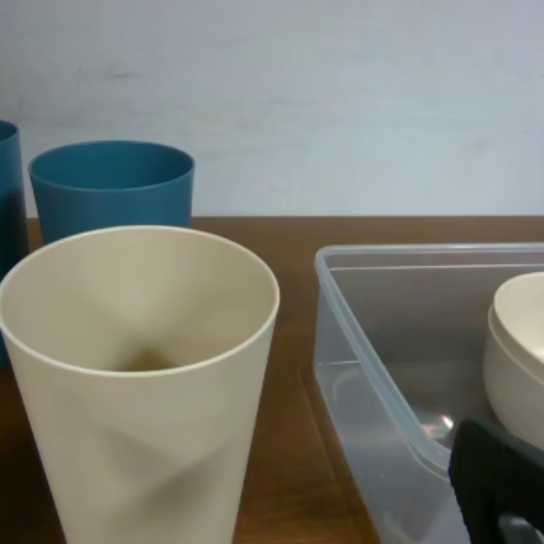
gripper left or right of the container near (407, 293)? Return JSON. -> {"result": "left"}
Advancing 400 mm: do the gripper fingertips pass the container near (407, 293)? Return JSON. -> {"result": true}
